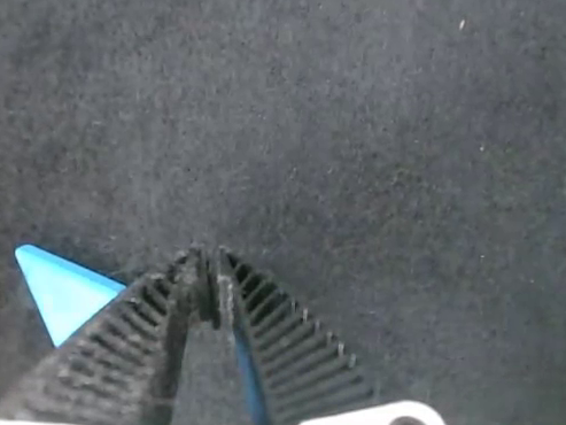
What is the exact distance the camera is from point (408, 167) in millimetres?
134

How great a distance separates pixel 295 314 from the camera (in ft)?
0.338

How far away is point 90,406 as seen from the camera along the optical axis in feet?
0.264

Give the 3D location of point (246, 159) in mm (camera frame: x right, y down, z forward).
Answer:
(-9, -13, 131)

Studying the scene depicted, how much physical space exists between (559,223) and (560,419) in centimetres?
5.4

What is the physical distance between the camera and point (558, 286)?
0.141 metres

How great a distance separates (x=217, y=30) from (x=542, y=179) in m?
0.090

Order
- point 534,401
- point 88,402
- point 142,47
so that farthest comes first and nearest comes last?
1. point 534,401
2. point 142,47
3. point 88,402

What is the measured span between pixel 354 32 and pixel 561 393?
0.110 meters

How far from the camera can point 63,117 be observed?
0.126 m

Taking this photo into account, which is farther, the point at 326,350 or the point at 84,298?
the point at 84,298

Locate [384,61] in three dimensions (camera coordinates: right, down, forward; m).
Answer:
(0.025, -0.037, 0.129)

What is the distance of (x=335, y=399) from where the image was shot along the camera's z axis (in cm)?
8.6

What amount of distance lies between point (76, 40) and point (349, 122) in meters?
0.070

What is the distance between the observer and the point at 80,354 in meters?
0.089

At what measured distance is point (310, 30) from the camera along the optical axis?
0.127m

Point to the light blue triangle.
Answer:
[66,286]

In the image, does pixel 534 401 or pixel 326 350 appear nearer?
pixel 326 350
